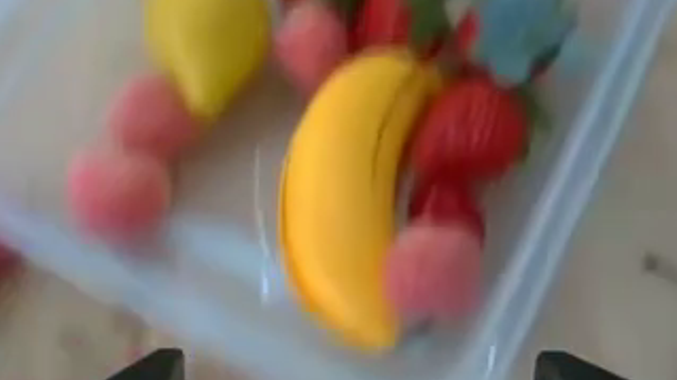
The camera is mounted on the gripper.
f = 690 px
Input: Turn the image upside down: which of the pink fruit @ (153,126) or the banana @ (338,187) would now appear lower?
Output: The pink fruit.
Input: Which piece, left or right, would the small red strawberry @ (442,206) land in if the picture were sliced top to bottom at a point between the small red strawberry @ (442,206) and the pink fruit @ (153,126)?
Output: Right.
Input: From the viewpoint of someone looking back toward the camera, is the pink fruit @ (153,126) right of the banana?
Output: Yes.
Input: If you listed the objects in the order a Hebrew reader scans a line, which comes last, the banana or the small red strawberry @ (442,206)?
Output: The banana.
